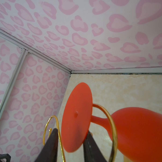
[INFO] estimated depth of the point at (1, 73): 52.3 centimetres
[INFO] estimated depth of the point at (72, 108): 12.3 centimetres
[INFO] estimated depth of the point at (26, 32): 44.9 centimetres
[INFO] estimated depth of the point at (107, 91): 48.9 centimetres
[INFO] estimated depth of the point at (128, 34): 29.3 centimetres
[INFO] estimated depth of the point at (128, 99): 40.8 centimetres
